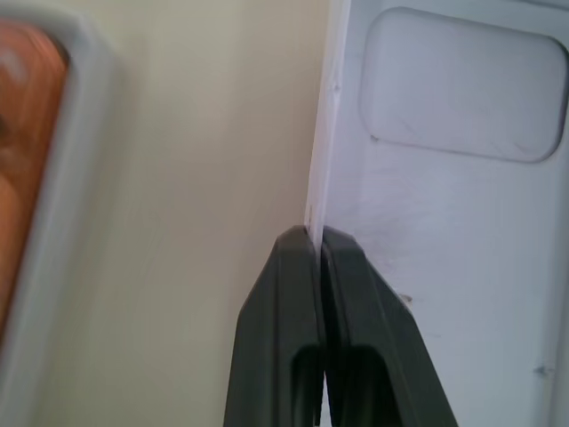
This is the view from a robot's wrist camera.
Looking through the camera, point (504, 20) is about 11.5 centimetres away.
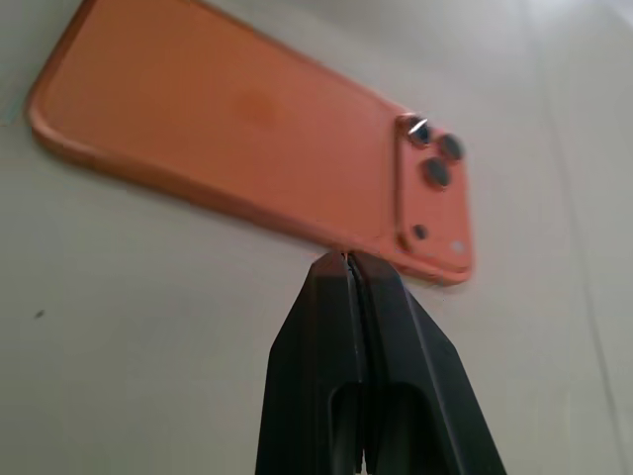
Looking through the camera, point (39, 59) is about 12.4 centimetres away.
